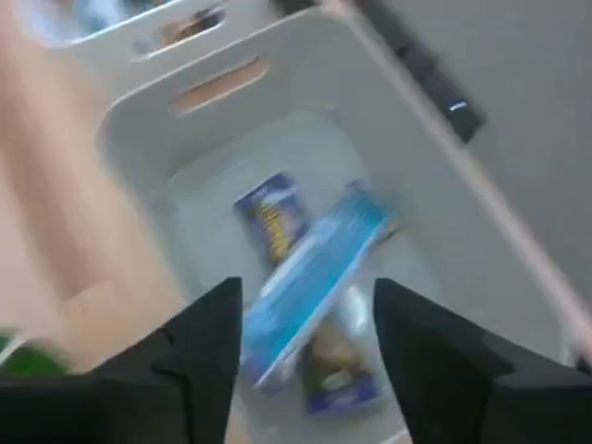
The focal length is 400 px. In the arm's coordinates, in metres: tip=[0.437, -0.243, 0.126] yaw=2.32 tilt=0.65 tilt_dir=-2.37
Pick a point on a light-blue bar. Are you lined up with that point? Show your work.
Light-blue bar: at (312, 290)
Going straight down, the gripper lands at: (294, 317)
Offset right in the picture ≈ 0.010 m
Offset up in the picture ≈ 0.015 m
Picture right, in the arm's axes = (cos(yaw), sin(yaw)) = (cos(2.32), sin(2.32)) = (-0.681, 0.732)
Picture up, in the arm's axes = (-sin(yaw), cos(yaw)) = (-0.732, -0.681)
Move = offset right × picture right + offset up × picture up = 0.010 × (-0.681, 0.732) + 0.015 × (-0.732, -0.681) = (-0.018, -0.003) m
Target = tip + move = (0.437, -0.243) + (-0.018, -0.003) = (0.419, -0.246) m
Length of the move = √((-0.018)² + (-0.003)²) = 0.018 m
Lined up (within 0.02 m)? 0.018 < 0.02, so yes
